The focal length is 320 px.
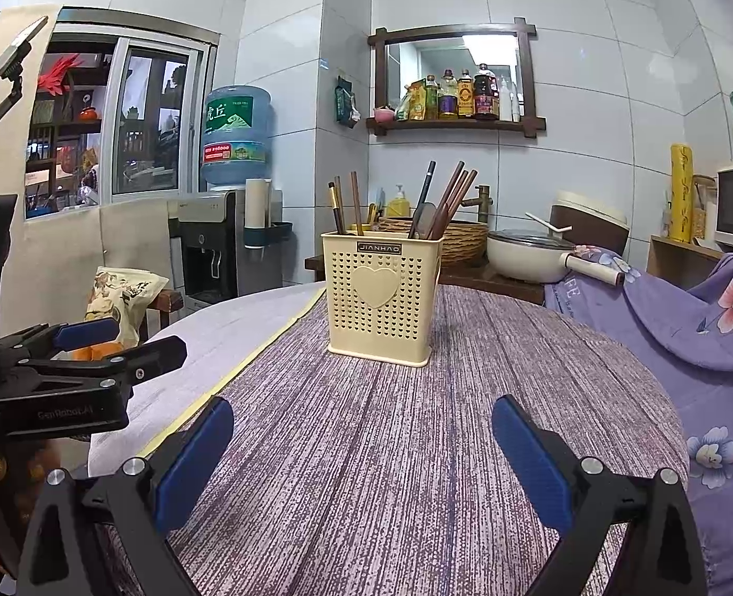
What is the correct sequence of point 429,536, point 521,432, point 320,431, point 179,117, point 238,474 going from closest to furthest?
point 521,432 → point 429,536 → point 238,474 → point 320,431 → point 179,117

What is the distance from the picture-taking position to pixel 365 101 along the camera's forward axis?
4.227ft

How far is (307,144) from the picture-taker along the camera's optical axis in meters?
1.081

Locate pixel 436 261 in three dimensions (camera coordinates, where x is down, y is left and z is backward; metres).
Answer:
(-0.041, -0.079, -0.357)

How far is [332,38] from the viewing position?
38.81 inches

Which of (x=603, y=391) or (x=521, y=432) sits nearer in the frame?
(x=521, y=432)

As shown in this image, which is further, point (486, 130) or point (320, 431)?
point (486, 130)

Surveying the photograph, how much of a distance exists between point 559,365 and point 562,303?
1.491ft

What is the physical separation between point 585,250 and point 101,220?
5.189ft

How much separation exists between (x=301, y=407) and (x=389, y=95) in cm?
145.2

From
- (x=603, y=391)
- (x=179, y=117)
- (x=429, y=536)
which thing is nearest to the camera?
(x=429, y=536)

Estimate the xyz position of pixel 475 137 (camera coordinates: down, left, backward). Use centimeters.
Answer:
(-66.3, -45.2, -116.2)

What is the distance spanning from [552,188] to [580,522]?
132.7cm

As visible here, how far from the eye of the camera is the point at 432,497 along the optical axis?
0.641ft

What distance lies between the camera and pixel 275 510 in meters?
0.178

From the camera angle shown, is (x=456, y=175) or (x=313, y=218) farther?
(x=313, y=218)

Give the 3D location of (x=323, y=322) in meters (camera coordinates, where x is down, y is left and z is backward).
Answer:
(0.040, 0.069, -0.522)

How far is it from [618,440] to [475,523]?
18.1 cm

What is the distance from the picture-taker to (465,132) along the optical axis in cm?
117.4

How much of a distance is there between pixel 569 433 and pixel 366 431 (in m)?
0.198

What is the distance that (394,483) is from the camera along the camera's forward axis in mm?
210

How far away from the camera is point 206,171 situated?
1026mm

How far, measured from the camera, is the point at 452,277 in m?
0.891
